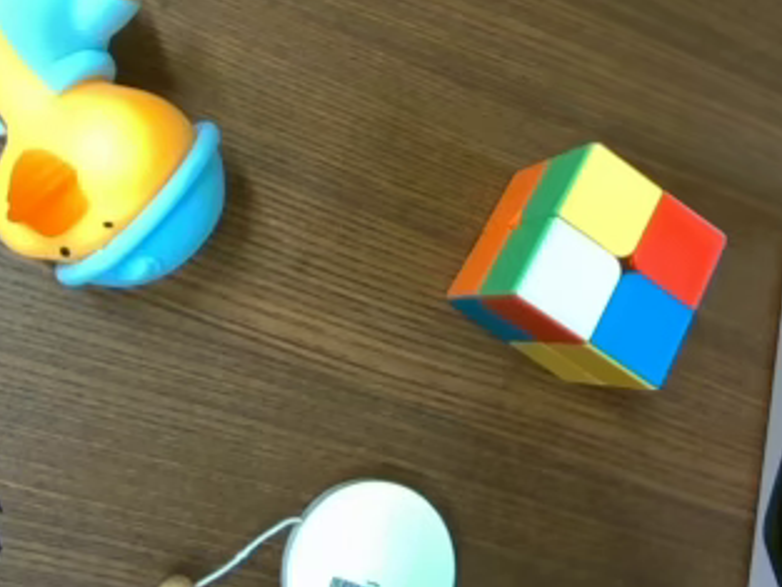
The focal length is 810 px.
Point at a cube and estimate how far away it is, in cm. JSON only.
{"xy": [590, 263], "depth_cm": 21.6}
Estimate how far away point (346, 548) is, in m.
0.226
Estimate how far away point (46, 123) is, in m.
0.187
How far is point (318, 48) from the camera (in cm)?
25.7
